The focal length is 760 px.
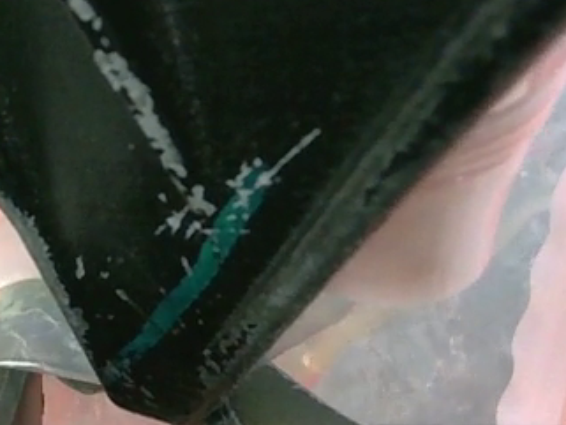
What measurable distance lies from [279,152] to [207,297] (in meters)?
0.019

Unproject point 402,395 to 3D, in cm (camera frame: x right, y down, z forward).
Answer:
(6.8, 11.0, 48.2)

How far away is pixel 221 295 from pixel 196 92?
0.020 meters

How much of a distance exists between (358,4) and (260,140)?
0.013m

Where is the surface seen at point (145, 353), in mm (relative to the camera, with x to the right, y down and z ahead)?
(-14, 15, 79)

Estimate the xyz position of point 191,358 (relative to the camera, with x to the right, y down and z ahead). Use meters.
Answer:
(-0.009, 0.015, 0.076)

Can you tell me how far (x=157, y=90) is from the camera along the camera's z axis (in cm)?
5.6

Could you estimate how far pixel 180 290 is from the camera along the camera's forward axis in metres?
0.070

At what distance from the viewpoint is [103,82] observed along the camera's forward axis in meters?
0.057

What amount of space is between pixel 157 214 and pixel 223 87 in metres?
0.015

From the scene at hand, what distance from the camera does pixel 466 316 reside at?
509 millimetres

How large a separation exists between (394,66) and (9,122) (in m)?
0.035

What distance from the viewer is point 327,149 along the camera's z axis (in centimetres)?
5.3

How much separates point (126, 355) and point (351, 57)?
4.6 centimetres

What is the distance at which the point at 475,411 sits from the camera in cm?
50.9

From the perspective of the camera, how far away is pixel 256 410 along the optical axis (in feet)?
0.272

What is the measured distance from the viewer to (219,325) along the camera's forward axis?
0.232ft

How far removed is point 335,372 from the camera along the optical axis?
46.0 cm
